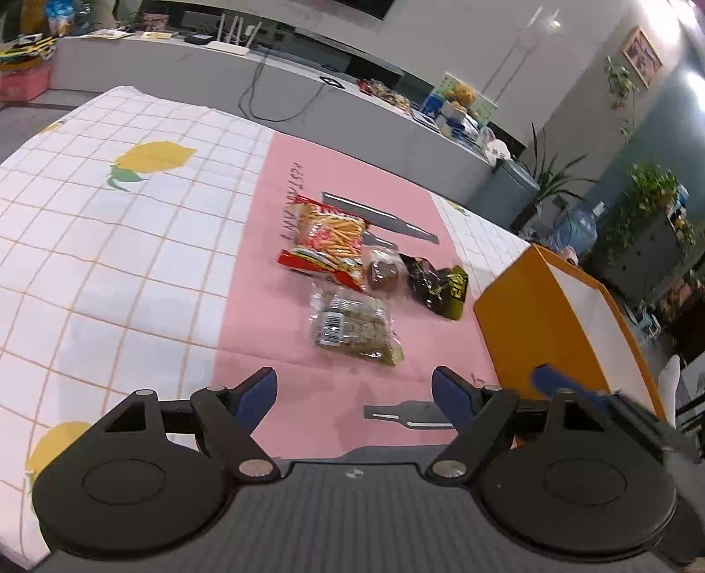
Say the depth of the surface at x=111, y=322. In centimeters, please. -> 18.7 centimeters
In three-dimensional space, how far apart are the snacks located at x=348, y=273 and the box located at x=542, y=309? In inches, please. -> 7.8 inches
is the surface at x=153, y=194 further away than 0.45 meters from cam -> nope
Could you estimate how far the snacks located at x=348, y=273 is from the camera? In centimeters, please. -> 29.0 centimeters
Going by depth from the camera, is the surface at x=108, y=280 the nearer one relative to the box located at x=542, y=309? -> yep
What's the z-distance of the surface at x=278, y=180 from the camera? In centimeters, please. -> 37.9 centimeters
